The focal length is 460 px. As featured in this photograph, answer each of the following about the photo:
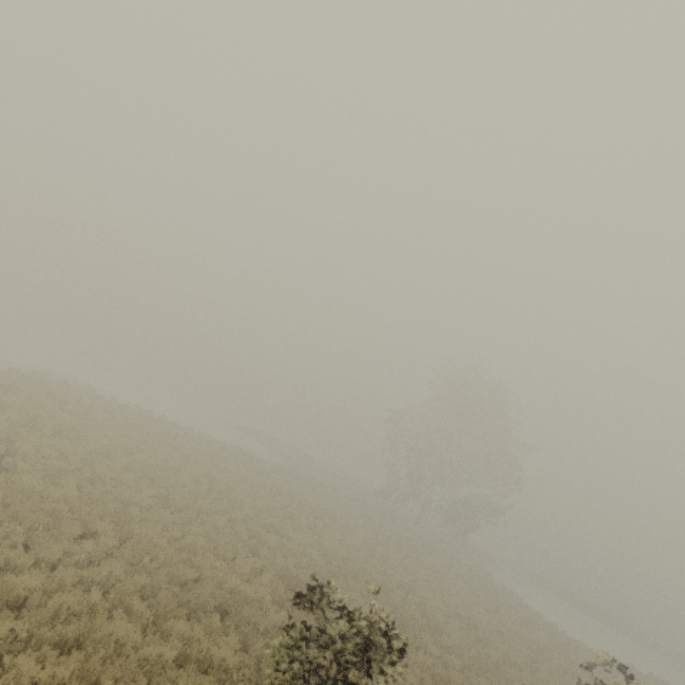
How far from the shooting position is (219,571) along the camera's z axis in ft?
45.5

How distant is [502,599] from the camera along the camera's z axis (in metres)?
31.0

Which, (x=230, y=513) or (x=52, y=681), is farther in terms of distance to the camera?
(x=230, y=513)

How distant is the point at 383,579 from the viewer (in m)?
21.2

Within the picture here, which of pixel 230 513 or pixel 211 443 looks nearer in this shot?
pixel 230 513

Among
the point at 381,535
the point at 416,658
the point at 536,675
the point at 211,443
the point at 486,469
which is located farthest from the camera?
the point at 486,469

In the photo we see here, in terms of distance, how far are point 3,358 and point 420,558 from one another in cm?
2938

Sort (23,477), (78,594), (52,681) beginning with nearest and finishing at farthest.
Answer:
(52,681)
(78,594)
(23,477)

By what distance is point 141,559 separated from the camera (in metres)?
12.2

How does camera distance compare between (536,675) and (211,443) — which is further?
(211,443)

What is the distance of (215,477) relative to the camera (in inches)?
907

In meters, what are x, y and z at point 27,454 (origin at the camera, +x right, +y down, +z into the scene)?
(-9.91, 3.69, 14.89)

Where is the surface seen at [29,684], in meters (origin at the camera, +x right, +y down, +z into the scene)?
(-4.51, 5.00, 6.58)

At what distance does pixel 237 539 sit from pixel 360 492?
33.9m

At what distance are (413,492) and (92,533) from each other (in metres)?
32.6

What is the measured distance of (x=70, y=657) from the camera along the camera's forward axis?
23.7ft

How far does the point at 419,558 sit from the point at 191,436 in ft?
58.2
